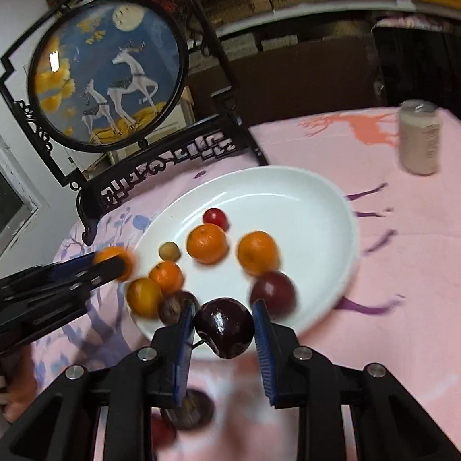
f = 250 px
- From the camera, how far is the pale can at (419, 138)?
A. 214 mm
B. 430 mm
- A.
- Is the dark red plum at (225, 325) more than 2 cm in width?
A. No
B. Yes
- B.
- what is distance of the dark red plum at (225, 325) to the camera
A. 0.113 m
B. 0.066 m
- A.
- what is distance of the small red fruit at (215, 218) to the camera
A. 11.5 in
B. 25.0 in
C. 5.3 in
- A.
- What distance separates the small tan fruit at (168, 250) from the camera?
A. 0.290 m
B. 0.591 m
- A.
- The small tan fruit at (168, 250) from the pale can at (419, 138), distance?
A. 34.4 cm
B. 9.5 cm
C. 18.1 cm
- A.
